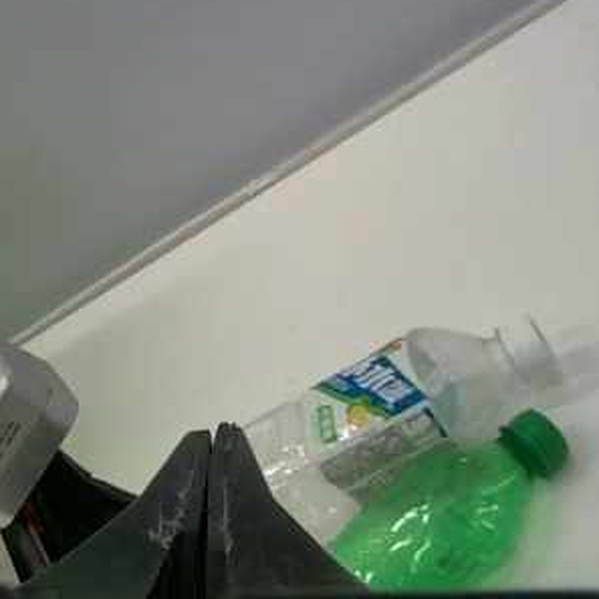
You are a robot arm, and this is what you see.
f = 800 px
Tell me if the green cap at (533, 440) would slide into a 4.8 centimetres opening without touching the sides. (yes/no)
yes
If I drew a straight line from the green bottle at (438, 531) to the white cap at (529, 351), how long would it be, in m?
0.101 metres
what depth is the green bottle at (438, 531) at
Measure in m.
0.367 metres
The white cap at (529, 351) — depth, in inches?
15.5 inches
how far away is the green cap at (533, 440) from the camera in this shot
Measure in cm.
38.1 centimetres
